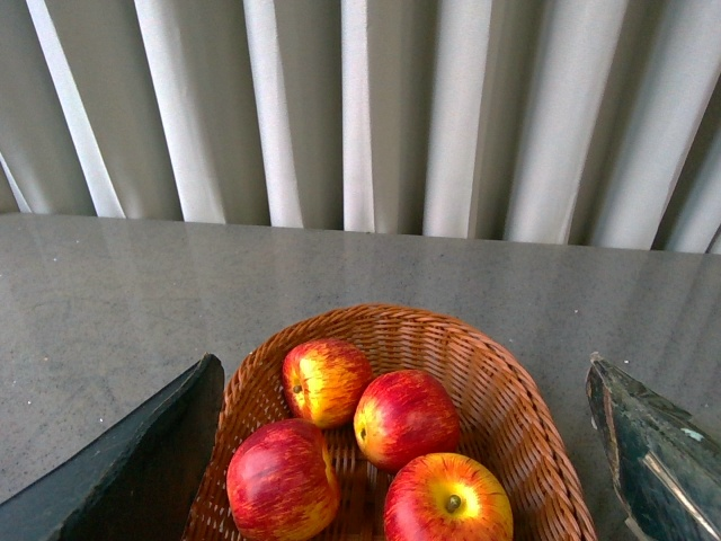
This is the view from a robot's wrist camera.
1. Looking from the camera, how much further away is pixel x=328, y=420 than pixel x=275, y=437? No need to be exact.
Looks like 60 mm.
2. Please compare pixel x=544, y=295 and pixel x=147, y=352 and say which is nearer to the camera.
The closer one is pixel x=147, y=352.
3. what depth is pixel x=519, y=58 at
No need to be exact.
It's roughly 570 mm from the lens.
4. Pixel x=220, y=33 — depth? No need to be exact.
It's roughly 610 mm from the lens.
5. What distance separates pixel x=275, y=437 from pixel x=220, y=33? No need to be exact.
That's roughly 567 mm.
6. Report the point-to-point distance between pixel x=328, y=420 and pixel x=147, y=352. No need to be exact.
About 255 mm, straight-line.
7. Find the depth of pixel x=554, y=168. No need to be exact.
The camera is 608 mm from pixel x=554, y=168.
